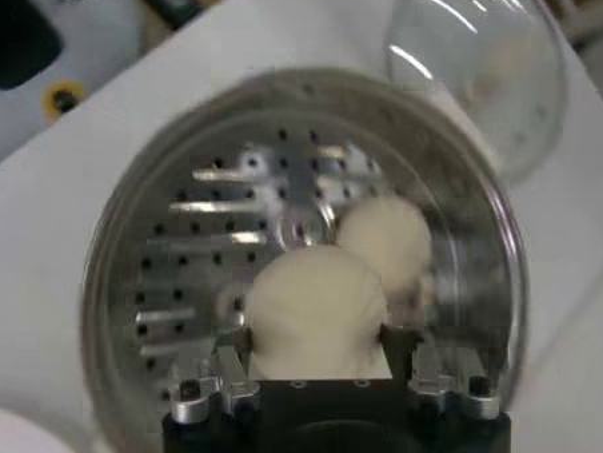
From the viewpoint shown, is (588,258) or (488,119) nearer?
(488,119)

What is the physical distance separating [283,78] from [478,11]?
0.452 m

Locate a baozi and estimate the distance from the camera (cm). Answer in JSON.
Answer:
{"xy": [316, 312], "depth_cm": 22.8}

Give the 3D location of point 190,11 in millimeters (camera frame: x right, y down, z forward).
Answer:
(-295, -568, 1173)

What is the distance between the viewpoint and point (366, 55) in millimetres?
538

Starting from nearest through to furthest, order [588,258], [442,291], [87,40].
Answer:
[442,291]
[588,258]
[87,40]

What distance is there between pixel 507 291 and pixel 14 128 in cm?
92.9

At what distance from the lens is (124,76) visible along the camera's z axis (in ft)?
1.465

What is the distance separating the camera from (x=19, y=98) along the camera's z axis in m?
0.861

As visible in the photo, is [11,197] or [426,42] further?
[426,42]

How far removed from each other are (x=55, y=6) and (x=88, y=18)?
6.2cm

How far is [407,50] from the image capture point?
554 millimetres

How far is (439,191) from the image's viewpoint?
1.186 feet

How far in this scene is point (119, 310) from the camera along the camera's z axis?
0.960 ft

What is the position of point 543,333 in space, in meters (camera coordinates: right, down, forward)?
(0.336, 0.148, 0.604)

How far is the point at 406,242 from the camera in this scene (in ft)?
1.084

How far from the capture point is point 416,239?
0.334 meters

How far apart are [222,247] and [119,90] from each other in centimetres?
23.4
